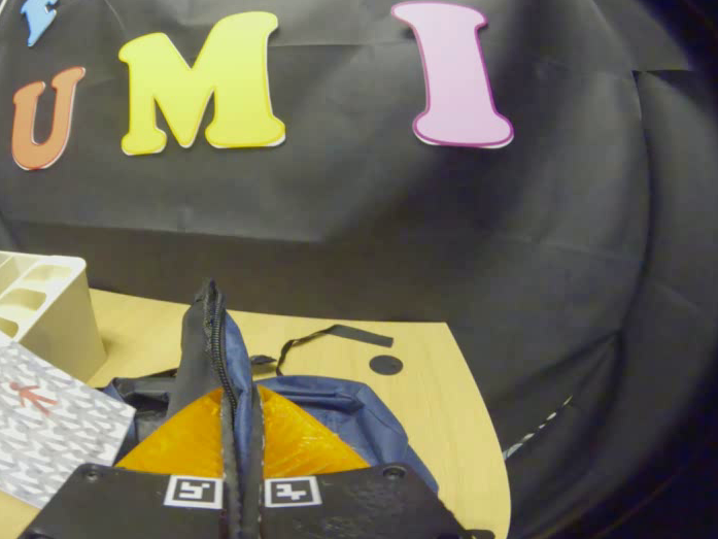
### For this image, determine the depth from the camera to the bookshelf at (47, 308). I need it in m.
0.273m

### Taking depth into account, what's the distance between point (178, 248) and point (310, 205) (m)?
0.286m

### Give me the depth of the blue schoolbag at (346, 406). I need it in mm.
378mm

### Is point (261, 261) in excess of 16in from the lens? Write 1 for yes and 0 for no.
1

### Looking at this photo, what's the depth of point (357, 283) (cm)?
62.3cm

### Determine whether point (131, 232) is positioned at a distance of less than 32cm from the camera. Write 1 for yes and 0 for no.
0

